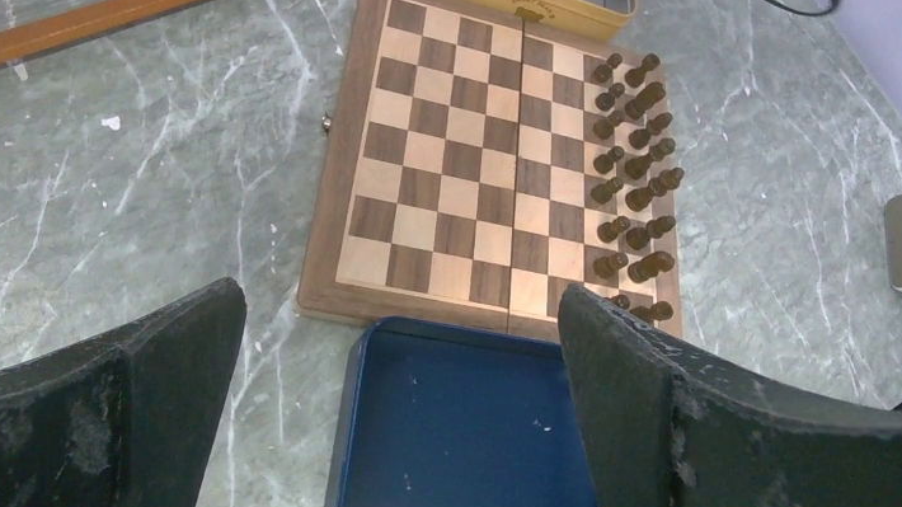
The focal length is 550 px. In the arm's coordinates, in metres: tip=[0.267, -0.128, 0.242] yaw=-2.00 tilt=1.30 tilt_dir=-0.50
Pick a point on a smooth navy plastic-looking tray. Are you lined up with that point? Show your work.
Smooth navy plastic-looking tray: pixel (457, 449)
Going straight down, the gripper lands at: (319, 386)
Error right in the image ≈ 0.095 m
Error up in the image ≈ -0.036 m
Image right, in the arm's axes = (cos(yaw), sin(yaw)) = (cos(-2.00), sin(-2.00)) = (-0.416, -0.909)
Image up, in the arm's axes = (-sin(yaw), cos(yaw)) = (0.909, -0.416)
Move = error right · image right + error up · image up = 0.095 · (-0.416, -0.909) + (-0.036) · (0.909, -0.416) = (-0.072, -0.071) m
Target = tip + move = (0.267, -0.128) + (-0.072, -0.071) = (0.195, -0.199) m
Distance to move = √((-0.072)² + (-0.071)²) = 0.101 m
Lined up (within 0.02 m)? 0.101 ≥ 0.02, so no
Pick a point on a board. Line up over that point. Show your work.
Board: pixel (455, 240)
Going straight down, the gripper lands at: (319, 386)
Error right in the image ≈ 0.085 m
Error up in the image ≈ 0.102 m
Image right, in the arm's axes = (cos(yaw), sin(yaw)) = (cos(-2.00), sin(-2.00)) = (-0.416, -0.909)
Image up, in the arm's axes = (-sin(yaw), cos(yaw)) = (0.909, -0.416)
Move = error right · image right + error up · image up = 0.085 · (-0.416, -0.909) + 0.102 · (0.909, -0.416) = (0.057, -0.120) m
Target = tip + move = (0.267, -0.128) + (0.057, -0.120) = (0.324, -0.248) m
Distance to move = √(0.057² + (-0.120)²) = 0.133 m
Already lined up (within 0.02 m)? 0.133 ≥ 0.02, so no
